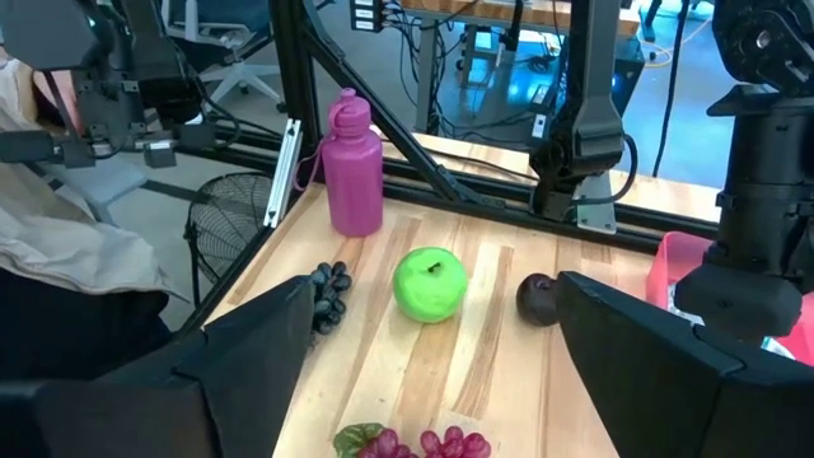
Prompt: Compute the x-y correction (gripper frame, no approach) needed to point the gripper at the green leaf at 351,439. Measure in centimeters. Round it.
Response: The gripper should go 5 centimeters to the left and 23 centimeters down.

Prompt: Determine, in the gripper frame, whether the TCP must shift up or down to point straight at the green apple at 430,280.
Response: Move the gripper down.

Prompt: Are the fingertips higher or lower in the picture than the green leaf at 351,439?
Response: In the picture, the fingertips appear higher than the green leaf at 351,439.

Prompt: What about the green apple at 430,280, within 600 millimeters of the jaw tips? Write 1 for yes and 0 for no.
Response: 1

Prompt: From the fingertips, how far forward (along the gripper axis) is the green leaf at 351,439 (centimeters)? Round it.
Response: Around 16 centimeters to go.

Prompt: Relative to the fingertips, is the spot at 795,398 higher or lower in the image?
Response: In the image, the spot at 795,398 appears lower than the fingertips.

